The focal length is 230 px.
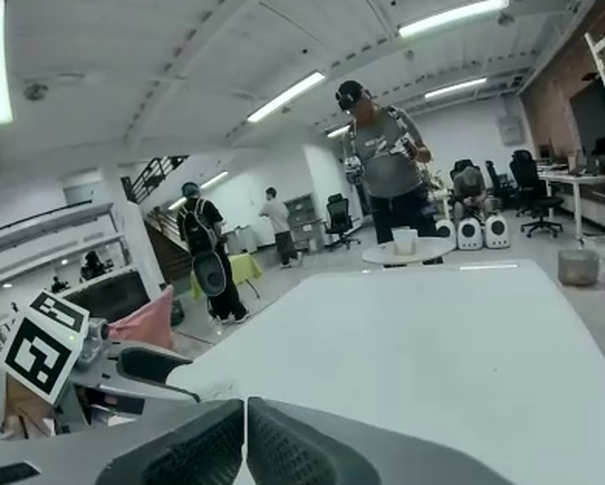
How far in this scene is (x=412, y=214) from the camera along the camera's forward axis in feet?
5.590

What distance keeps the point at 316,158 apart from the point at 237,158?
1904 millimetres

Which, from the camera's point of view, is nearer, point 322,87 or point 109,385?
point 109,385

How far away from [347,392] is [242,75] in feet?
12.279

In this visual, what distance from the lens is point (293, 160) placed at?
210.24 inches

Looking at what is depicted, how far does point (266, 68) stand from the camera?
2985 millimetres

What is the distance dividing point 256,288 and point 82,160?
3.536m

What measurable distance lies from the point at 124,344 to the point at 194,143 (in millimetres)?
4860

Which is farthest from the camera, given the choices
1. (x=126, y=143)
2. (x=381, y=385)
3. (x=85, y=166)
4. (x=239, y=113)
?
(x=239, y=113)

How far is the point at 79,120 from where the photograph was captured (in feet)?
6.699

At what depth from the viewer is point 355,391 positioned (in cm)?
27.9

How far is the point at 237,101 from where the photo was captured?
11.748 feet

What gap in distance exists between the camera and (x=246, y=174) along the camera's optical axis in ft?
18.600

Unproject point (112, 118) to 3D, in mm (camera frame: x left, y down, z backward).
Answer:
(2457, -1850, -2427)

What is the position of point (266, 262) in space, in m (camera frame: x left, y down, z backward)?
(0.837, 0.473, -5.544)

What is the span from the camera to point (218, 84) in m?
2.912

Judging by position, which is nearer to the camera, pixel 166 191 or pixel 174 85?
pixel 174 85

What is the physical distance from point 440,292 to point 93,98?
3.484 metres

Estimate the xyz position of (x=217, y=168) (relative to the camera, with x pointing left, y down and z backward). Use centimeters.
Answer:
(200.5, -188.4, -545.7)

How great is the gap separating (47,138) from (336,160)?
5.889m

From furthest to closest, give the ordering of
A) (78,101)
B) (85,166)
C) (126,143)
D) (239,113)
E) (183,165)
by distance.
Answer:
1. (183,165)
2. (239,113)
3. (126,143)
4. (85,166)
5. (78,101)

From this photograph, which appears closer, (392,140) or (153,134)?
(392,140)

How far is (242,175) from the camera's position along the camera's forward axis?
571.0cm
